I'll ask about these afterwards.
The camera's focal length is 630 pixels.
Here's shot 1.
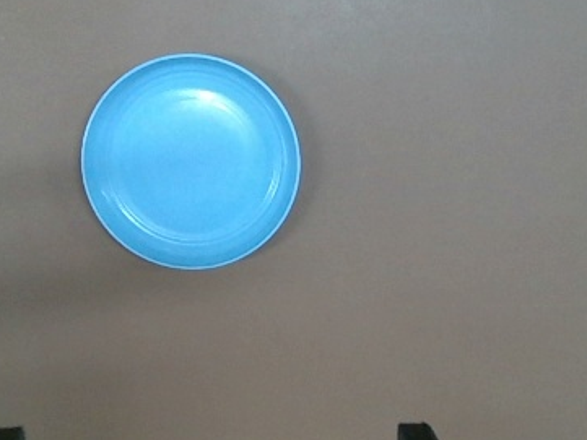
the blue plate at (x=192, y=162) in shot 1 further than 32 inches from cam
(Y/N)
N
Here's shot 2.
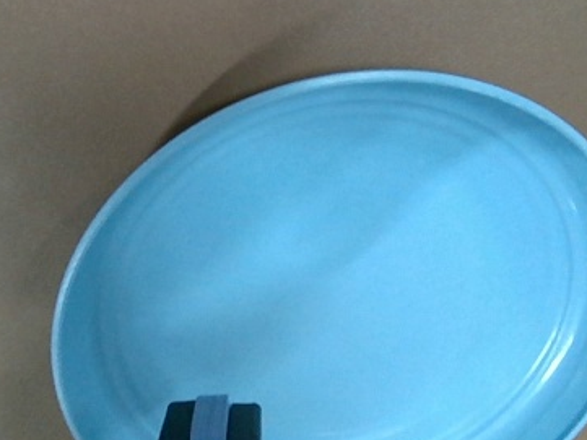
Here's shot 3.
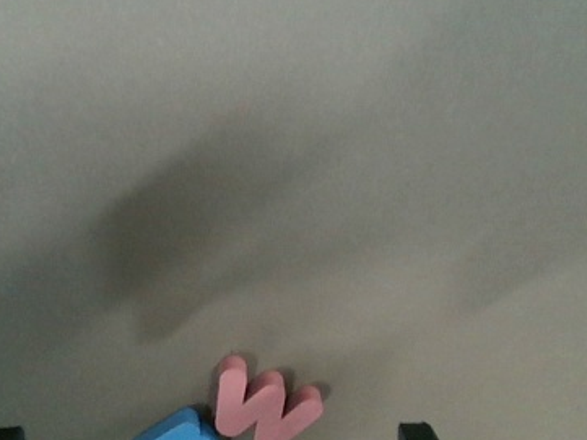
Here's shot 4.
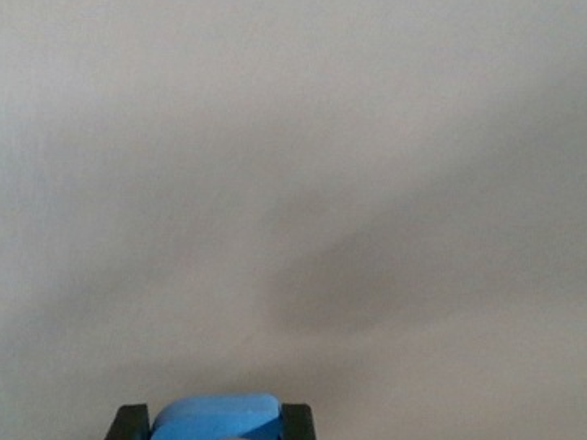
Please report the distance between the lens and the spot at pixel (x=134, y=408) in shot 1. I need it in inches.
Roughly 25.4 inches from the viewpoint.
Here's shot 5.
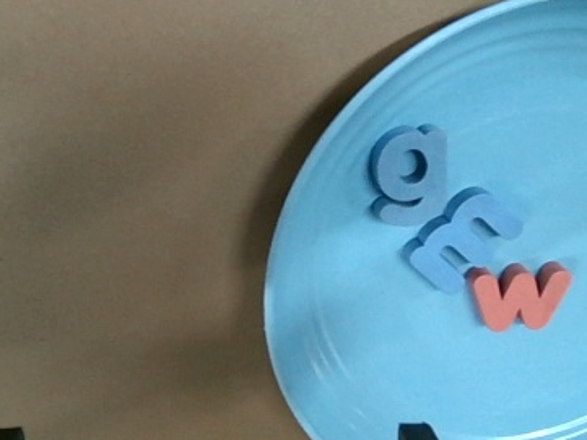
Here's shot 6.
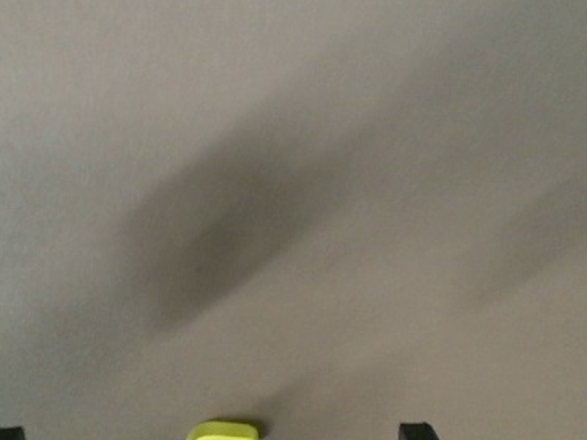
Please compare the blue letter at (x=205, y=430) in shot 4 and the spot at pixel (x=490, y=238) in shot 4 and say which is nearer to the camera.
the blue letter at (x=205, y=430) in shot 4
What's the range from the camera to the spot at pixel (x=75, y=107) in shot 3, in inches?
Somewhere near 6.6 inches.
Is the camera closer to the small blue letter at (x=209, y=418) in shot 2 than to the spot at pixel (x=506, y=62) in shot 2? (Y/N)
Y
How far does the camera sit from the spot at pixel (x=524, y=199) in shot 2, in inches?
That's 8.4 inches.
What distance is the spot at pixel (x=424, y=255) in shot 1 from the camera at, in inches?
24.7 inches.
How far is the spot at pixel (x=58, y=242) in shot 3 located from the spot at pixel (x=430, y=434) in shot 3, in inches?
That's roughly 4.5 inches.
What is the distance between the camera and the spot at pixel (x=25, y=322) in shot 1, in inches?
I'd estimate 24.2 inches.
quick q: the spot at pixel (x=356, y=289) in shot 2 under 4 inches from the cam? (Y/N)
N
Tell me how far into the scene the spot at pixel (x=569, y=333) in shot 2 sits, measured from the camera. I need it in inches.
That's 9.4 inches.
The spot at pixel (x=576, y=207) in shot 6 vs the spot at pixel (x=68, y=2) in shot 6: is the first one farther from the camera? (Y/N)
Y
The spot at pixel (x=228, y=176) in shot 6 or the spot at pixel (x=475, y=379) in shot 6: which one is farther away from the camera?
I'd go with the spot at pixel (x=475, y=379) in shot 6.
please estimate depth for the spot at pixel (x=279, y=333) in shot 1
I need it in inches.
The depth is 25.1 inches.
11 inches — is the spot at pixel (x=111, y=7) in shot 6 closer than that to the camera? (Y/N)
Y
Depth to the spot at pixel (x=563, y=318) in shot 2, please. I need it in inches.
About 9.3 inches from the camera.
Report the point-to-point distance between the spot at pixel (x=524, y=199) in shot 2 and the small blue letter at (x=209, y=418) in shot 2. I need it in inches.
5.0 inches
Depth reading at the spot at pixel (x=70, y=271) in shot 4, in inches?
Somewhere near 8.3 inches.
